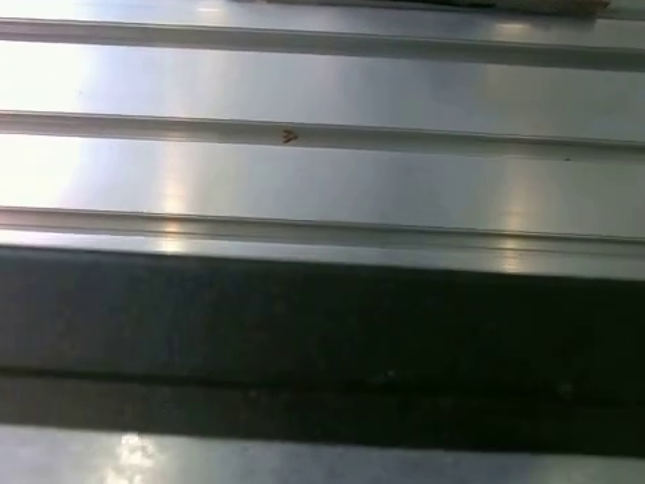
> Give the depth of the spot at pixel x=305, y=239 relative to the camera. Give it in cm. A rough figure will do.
22
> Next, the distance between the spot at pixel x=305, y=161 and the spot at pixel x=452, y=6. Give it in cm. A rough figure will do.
9
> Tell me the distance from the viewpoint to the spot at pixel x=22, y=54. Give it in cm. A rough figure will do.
22
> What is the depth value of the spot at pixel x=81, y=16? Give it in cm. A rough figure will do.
23
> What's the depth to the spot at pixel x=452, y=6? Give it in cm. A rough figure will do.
23
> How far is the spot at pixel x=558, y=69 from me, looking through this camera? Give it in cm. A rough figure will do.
23
